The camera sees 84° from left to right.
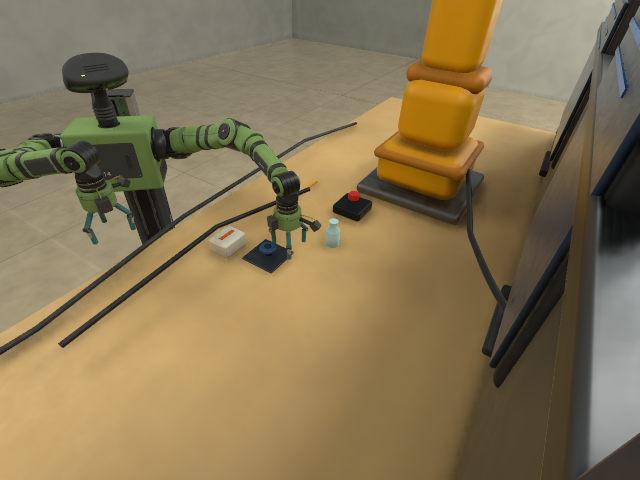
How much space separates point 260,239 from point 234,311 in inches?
12.82

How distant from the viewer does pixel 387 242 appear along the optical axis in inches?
49.84

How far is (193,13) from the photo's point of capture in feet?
20.783

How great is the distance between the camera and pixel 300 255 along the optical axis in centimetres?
119.4

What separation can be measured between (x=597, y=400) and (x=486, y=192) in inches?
58.55

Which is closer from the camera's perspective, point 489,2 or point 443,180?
point 489,2

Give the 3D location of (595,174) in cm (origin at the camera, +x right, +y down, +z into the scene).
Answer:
(34.9, -8.3, 45.1)

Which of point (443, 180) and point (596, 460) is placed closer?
point (596, 460)

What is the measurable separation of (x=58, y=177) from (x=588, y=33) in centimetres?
676.4

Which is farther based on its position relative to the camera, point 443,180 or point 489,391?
point 443,180

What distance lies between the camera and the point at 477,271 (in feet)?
3.823

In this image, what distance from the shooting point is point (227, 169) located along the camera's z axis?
342.2cm

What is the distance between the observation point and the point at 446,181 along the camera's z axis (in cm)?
132.8

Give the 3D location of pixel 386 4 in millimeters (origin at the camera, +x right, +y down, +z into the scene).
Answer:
(1361, -4819, 7276)

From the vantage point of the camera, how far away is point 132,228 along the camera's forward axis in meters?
1.015

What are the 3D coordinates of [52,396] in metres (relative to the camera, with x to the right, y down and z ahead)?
(-0.597, 0.349, 0.793)

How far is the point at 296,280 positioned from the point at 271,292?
0.089m

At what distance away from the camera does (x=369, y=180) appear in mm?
1519

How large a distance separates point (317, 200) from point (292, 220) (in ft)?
1.463

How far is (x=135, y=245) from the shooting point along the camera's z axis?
98.72 inches

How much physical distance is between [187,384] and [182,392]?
2.0 centimetres

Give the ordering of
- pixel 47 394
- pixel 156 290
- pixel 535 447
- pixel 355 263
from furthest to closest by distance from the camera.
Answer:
pixel 355 263, pixel 156 290, pixel 47 394, pixel 535 447

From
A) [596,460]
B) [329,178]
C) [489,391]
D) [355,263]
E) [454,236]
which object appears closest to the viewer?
[596,460]
